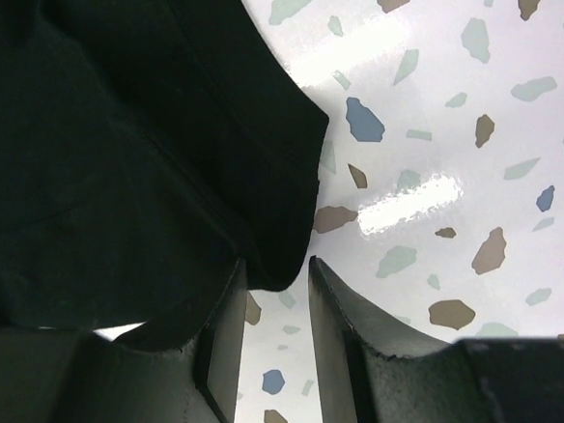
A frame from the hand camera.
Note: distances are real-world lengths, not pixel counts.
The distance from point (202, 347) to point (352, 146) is 117 mm.
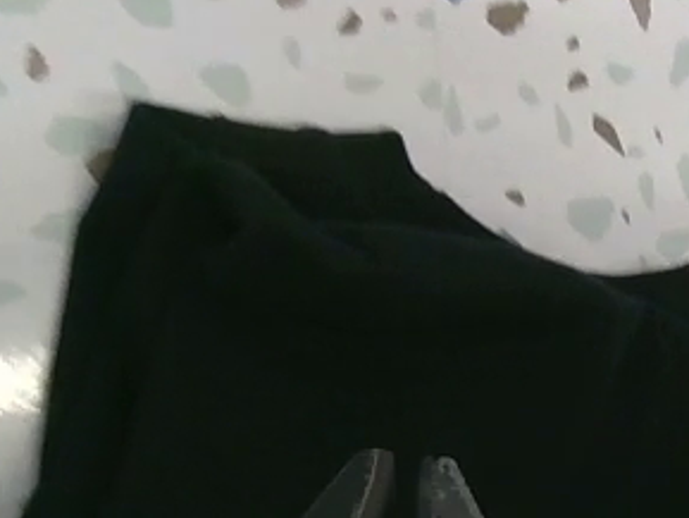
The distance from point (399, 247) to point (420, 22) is 85 mm.
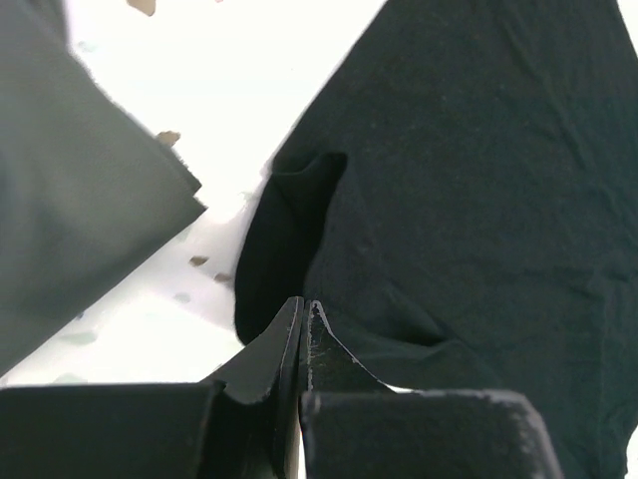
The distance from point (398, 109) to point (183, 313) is 182 mm.
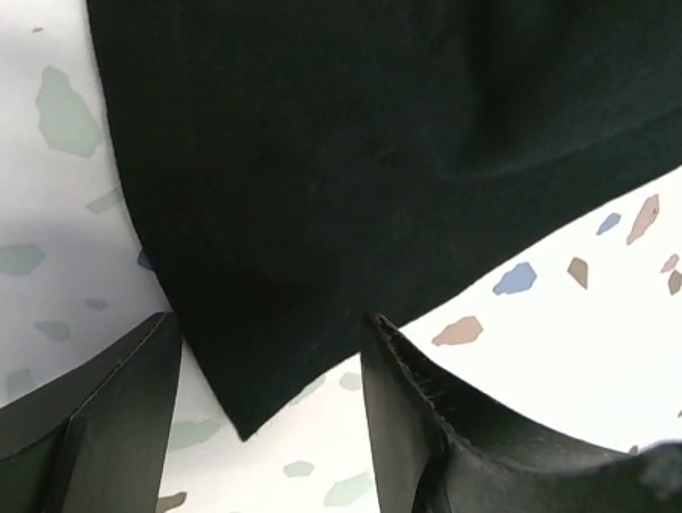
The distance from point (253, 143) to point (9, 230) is 57 mm.
